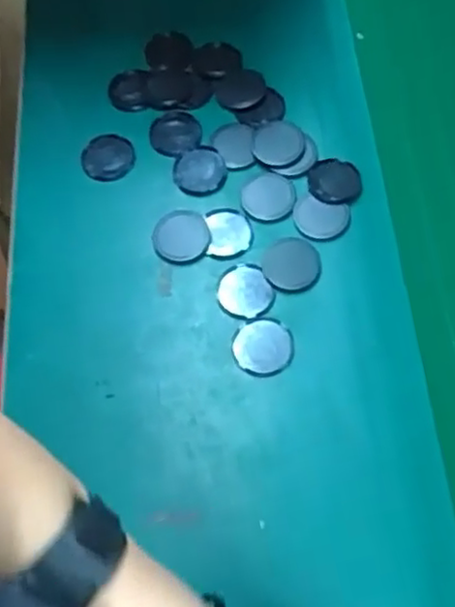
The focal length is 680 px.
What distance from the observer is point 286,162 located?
2.108 ft

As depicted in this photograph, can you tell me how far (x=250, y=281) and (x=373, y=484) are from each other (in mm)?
199

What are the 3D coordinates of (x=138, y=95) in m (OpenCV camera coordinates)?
(-0.088, -0.211, 0.688)

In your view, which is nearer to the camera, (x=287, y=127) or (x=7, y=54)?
(x=287, y=127)

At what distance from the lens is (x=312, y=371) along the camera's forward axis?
0.56m

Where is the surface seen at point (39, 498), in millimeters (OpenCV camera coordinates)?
(-91, 95, 342)

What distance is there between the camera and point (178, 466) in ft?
1.75

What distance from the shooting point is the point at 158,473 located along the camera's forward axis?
0.53m

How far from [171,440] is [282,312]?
14.1cm

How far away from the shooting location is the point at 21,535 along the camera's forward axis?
0.33 meters

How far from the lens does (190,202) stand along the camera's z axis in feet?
2.09

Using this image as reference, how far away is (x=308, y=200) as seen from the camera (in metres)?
0.62

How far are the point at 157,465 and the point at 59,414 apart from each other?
91mm

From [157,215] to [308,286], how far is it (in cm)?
15.5

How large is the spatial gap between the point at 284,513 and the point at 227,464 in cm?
5.7

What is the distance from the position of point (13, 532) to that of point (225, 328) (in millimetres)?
283

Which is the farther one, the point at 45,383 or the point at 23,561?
the point at 45,383

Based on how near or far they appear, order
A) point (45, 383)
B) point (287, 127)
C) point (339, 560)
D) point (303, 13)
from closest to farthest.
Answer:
1. point (339, 560)
2. point (45, 383)
3. point (287, 127)
4. point (303, 13)

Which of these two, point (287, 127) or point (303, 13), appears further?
point (303, 13)

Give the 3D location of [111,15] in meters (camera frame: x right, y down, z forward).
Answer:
(-0.143, -0.362, 0.849)

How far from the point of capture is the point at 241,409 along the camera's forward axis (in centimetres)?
55.1

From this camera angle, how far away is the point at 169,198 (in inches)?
25.18

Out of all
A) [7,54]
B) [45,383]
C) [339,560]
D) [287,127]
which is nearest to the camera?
[339,560]
